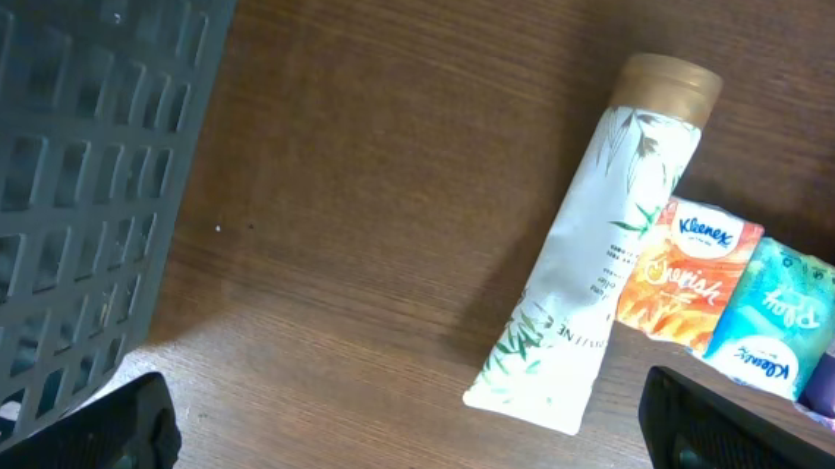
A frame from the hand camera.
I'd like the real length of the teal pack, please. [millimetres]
75 mm.
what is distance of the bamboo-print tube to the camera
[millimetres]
247 mm.
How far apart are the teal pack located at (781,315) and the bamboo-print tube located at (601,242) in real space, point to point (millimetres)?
102 mm.
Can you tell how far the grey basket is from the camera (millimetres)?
185 mm.
